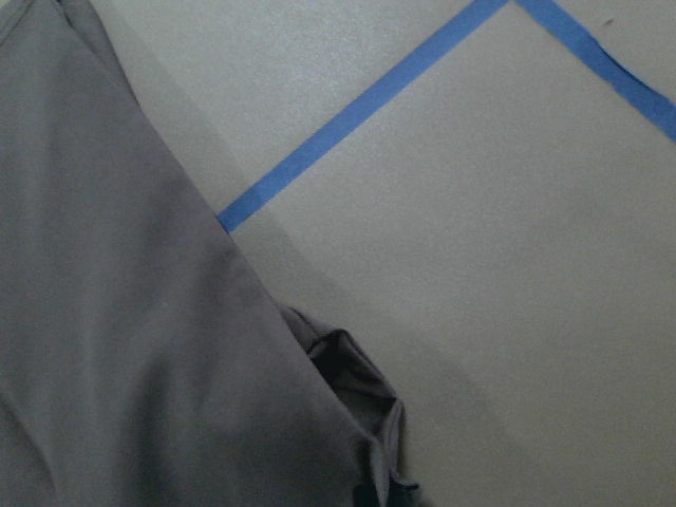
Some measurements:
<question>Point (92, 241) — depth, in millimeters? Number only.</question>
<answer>213</answer>
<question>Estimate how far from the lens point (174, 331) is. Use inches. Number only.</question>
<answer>7.5</answer>
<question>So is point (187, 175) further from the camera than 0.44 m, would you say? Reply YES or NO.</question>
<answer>NO.</answer>
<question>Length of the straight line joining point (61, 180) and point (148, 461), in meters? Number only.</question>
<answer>0.131</answer>
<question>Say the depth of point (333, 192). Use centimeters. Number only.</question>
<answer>19.4</answer>
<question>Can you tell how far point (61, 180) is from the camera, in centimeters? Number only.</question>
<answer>22.3</answer>
